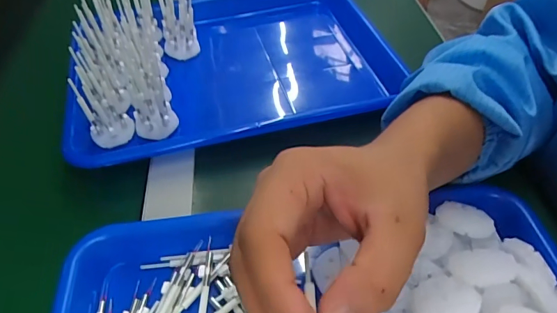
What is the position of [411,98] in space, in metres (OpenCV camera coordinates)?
(0.102, -0.044, 0.310)

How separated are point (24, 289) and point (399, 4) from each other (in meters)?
0.998

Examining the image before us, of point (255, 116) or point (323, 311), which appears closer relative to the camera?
point (323, 311)

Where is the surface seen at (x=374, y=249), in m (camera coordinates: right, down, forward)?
(0.042, 0.041, 0.180)

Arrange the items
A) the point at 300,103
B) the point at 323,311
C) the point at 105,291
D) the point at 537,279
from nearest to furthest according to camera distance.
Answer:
the point at 323,311, the point at 537,279, the point at 105,291, the point at 300,103

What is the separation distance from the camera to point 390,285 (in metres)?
0.169

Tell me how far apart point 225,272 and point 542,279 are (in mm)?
201

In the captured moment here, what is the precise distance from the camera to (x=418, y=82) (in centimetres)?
30.4

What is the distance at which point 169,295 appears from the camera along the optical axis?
0.902 feet

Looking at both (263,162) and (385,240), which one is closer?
(385,240)

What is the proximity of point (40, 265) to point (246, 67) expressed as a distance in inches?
23.72

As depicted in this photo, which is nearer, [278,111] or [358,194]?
[358,194]

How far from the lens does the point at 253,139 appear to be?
38.0 centimetres

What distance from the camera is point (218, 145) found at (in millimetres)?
375

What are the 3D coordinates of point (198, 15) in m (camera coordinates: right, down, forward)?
(-0.101, -0.178, 0.508)

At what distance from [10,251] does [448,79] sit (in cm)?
79.9

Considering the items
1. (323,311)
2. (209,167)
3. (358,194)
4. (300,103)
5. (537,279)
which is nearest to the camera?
(323,311)

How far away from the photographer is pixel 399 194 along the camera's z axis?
0.209 m

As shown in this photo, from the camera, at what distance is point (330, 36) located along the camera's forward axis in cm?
50.9

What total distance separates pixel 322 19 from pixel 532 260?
15.20 inches

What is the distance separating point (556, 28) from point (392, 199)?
0.235m

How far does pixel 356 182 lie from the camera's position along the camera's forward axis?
20.0cm

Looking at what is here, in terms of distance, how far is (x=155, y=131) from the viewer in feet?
1.234
